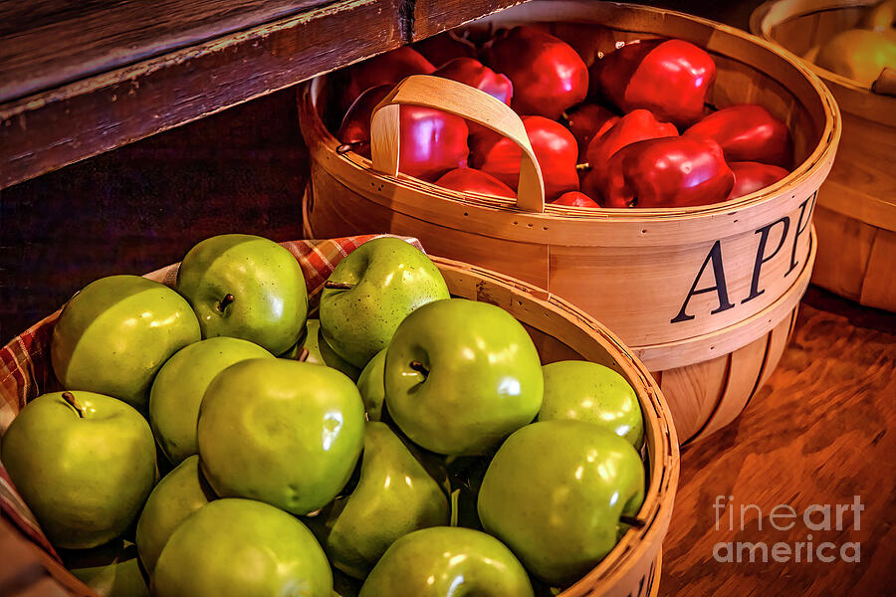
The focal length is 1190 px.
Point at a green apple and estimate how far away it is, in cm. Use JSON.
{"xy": [561, 496], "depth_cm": 58.7}
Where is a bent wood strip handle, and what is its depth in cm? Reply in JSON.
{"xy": [462, 108], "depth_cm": 69.0}
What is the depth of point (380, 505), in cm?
61.5
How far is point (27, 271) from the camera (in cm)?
102.7
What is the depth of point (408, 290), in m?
0.686
